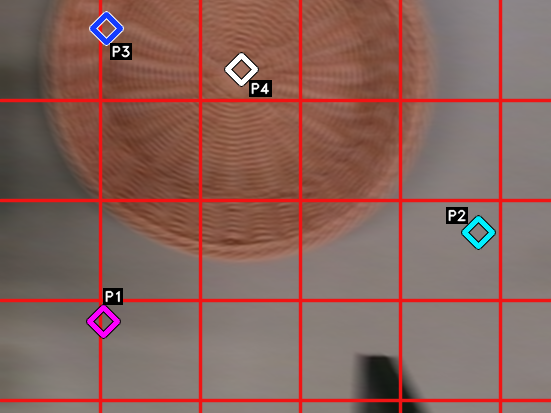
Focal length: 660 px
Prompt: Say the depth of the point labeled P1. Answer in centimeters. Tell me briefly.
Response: 64.6 centimeters, roughly.

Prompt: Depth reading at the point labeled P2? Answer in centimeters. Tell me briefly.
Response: That's 60.1 centimeters.

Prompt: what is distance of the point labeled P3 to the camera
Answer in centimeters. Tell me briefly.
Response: Around 52.0 centimeters.

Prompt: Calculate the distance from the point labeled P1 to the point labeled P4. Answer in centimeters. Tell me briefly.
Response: 28.8 centimeters

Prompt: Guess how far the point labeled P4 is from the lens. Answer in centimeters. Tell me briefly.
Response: The point labeled P4 sits about 53.5 centimeters away.

